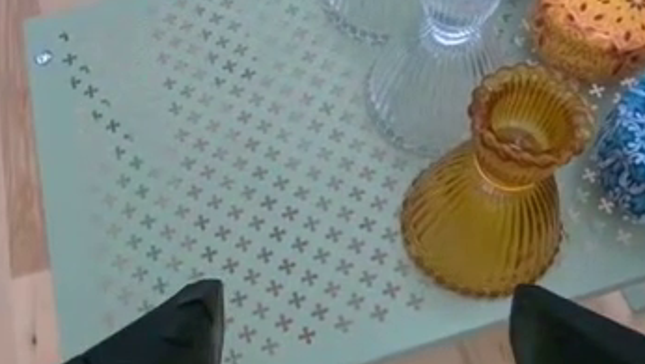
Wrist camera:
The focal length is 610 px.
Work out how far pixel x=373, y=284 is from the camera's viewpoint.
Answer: 10.1 in
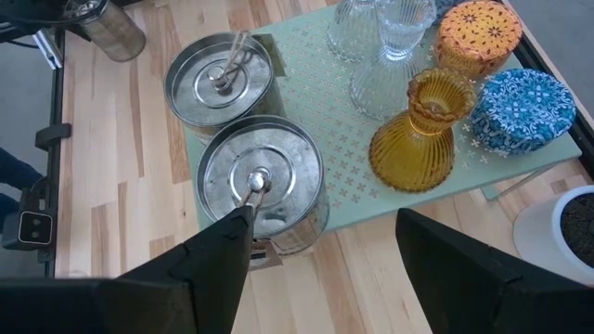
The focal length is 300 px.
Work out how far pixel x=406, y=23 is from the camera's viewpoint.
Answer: 7.8 in
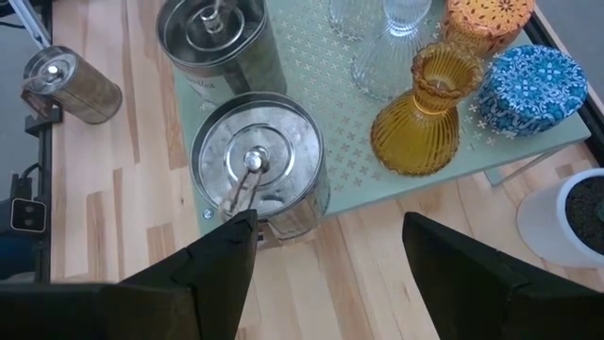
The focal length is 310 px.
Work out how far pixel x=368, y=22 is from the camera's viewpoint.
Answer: 10.7 in
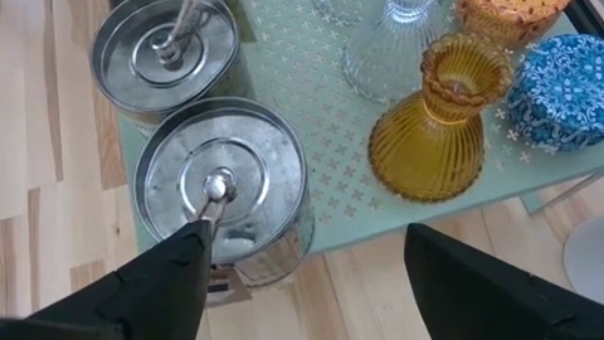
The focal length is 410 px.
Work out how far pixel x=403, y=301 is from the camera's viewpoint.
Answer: 14.6 in
